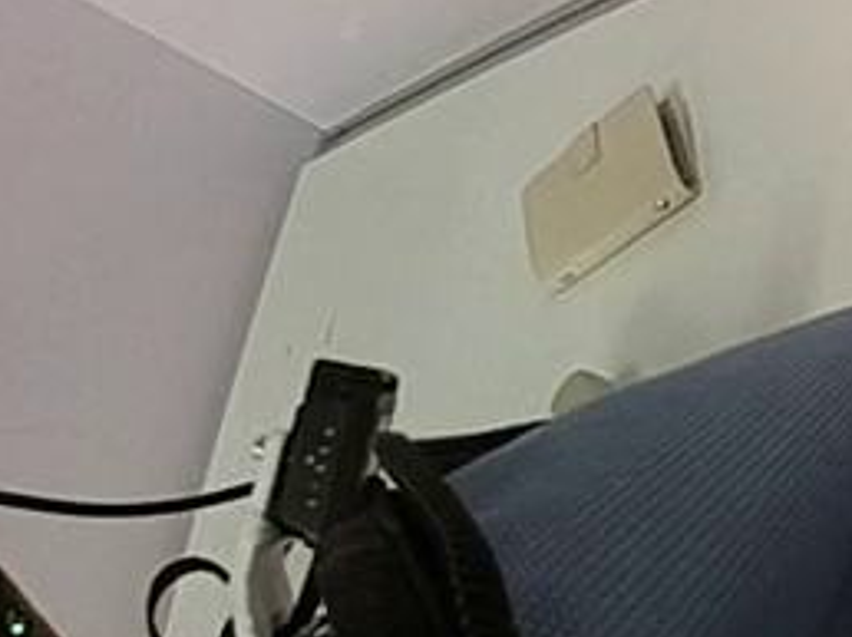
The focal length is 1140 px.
Width across the beige plate, please. Report lengths in centimeters. ~11.7 centimetres
The beige plate — depth, in centimeters? ~59.6 centimetres
